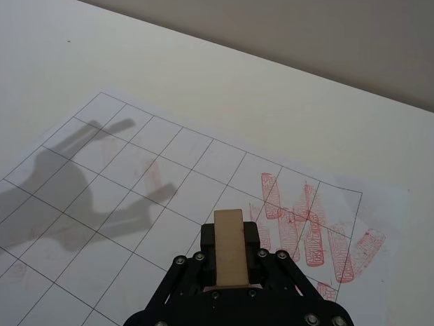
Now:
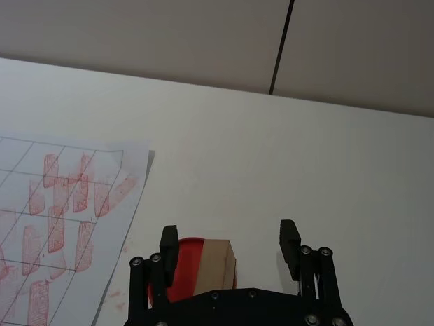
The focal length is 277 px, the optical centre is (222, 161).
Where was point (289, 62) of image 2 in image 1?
out of view
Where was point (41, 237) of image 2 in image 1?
hidden
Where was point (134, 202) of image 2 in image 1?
[385, 274]
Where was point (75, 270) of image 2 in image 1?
out of view
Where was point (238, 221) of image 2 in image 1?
out of view
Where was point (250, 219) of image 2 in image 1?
out of view
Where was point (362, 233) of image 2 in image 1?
out of view
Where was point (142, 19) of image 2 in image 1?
[412, 22]
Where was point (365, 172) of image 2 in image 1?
out of view
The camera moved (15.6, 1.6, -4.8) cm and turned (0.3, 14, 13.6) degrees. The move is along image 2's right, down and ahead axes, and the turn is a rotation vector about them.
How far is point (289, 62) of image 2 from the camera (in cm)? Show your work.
In image 1: out of view, so can't triangulate
Depth by eye ≈ 31.3 cm
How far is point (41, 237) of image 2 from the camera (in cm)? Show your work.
In image 1: hidden, so can't triangulate
Depth by eye ≈ 22.8 cm
